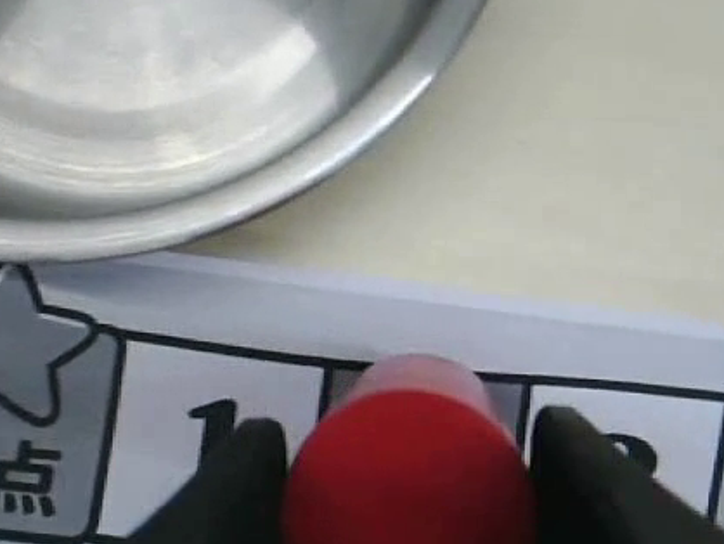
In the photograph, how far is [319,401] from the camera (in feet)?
0.636

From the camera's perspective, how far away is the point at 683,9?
204 mm

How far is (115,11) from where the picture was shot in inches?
7.90

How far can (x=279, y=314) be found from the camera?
19.5cm

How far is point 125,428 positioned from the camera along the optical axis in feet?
0.632

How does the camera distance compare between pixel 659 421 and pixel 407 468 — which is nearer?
pixel 407 468

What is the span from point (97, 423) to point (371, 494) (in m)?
0.102

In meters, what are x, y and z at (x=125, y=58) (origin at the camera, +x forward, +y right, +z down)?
(0.200, -0.055, -0.049)

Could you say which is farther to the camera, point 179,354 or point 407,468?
point 179,354

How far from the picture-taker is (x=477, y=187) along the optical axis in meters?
0.199

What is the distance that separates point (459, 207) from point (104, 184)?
0.081 m

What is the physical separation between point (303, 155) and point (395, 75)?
0.023 m

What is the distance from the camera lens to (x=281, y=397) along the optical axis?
0.194 meters

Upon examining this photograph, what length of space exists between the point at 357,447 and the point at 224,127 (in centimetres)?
10.9

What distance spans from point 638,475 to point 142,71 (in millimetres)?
150

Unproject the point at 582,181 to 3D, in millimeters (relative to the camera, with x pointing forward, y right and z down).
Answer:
(200, 52, -21)

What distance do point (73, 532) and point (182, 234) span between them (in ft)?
0.265

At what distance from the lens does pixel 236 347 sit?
0.638ft

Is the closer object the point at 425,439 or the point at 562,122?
the point at 425,439

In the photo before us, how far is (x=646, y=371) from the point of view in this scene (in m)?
0.197

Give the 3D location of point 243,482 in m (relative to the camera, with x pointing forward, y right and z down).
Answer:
(0.094, -0.013, 0.023)
